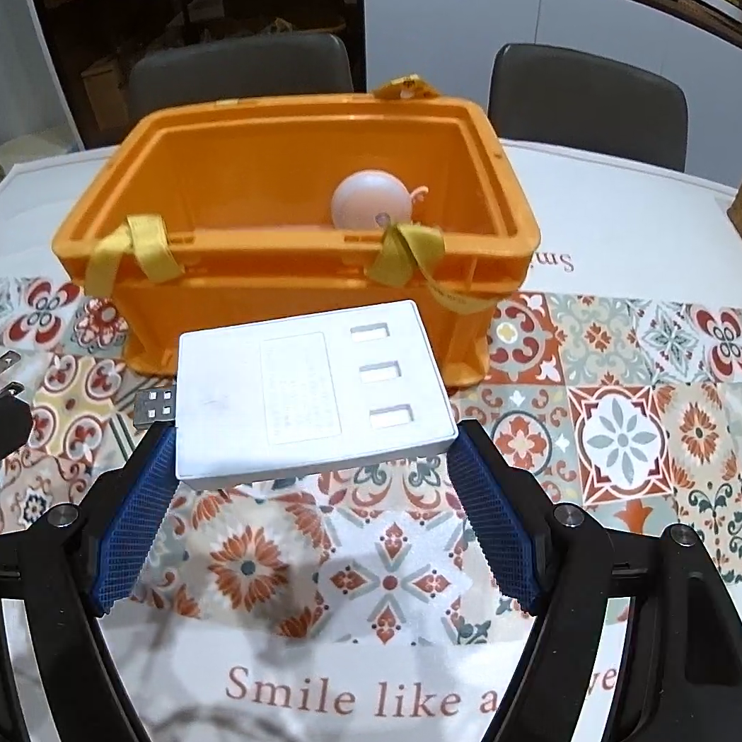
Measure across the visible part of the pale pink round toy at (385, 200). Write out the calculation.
Physical span ≈ 8.1 cm
Edge pixels: (331, 200), (421, 200)
Apparent span = 421 − 331 = 90 px
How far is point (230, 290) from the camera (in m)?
0.25
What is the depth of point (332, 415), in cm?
11.1
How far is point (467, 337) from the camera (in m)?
0.29
